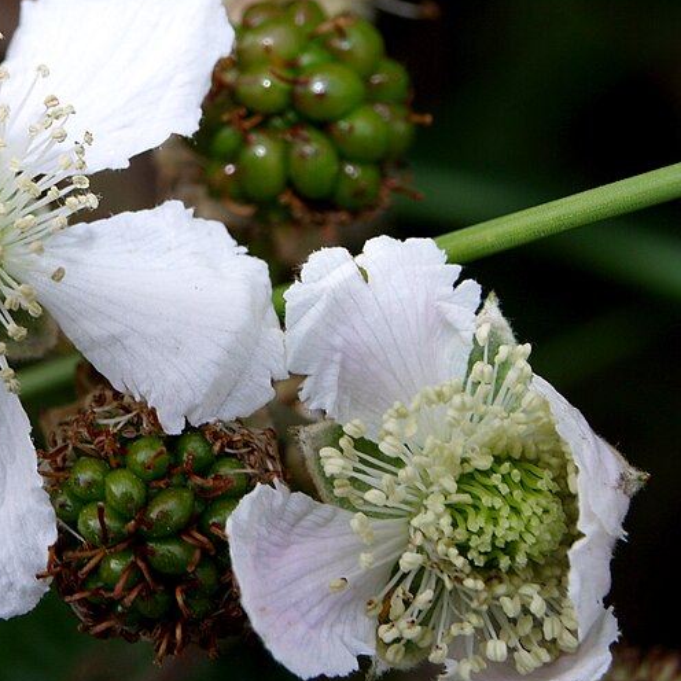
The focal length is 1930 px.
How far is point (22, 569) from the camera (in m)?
0.09
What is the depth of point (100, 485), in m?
0.08
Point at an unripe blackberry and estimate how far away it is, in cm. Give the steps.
Position in the image: (148, 522)
Endpoints: (137, 404), (162, 656)
Size in the image = √((162 - 137)² + (656 - 404)²) = 253 px
True size ≈ 1.1 cm
Depth = focal length · true size / size in the image = 1930 · 1.1 / 253 = 8.4 cm
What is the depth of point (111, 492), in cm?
8.3
